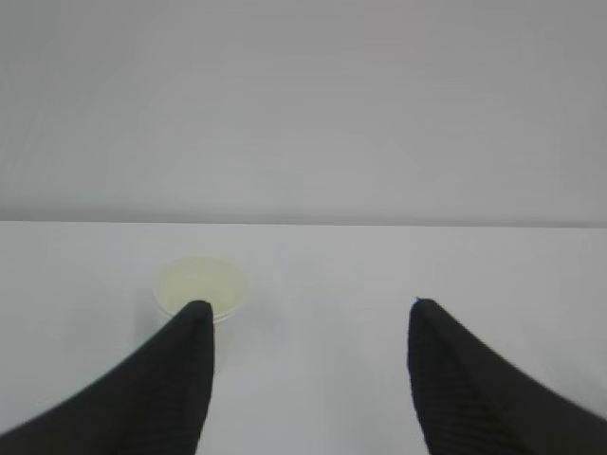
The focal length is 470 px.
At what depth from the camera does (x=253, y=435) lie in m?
0.361

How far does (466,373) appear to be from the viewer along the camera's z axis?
0.274ft

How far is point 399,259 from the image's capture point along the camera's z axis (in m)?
0.586

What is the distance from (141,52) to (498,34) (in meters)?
0.372

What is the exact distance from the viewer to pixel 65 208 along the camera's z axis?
21.23 inches

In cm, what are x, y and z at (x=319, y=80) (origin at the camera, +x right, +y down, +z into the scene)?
(1.7, -14.2, 50.1)

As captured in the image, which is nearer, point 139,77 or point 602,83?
point 139,77

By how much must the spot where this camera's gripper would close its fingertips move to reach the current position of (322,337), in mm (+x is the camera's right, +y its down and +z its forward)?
(17, 91, 334)

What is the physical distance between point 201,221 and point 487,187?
39.6cm

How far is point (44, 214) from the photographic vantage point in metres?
0.538

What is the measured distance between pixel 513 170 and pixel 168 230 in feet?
1.530

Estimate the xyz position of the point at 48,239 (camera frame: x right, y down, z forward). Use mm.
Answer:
(-266, 28, 492)

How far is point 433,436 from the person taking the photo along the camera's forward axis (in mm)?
101

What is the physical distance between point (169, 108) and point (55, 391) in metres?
0.281

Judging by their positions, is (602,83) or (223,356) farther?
(602,83)

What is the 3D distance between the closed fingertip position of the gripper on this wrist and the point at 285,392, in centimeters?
30.3

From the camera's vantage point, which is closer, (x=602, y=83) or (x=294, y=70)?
(x=294, y=70)

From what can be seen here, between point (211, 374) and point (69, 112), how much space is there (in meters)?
0.432

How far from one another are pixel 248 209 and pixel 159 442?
51.5 centimetres

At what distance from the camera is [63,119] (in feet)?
1.547

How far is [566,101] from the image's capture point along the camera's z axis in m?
0.590

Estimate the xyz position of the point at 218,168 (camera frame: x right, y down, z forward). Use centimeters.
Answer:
(-10.0, -5.1, 54.7)

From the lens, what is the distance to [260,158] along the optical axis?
0.550 meters

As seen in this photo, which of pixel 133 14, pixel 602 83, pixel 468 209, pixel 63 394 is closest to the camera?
pixel 63 394

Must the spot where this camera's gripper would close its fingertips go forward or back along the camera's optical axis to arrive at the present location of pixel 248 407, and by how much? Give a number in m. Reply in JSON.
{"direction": "forward", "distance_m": 0.260}

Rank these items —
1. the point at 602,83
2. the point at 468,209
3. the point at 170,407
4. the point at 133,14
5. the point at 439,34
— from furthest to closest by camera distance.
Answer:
the point at 468,209 > the point at 602,83 > the point at 439,34 > the point at 133,14 > the point at 170,407

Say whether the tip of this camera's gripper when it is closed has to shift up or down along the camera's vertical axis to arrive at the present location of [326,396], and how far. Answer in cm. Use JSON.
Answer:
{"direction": "down", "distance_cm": 12.6}
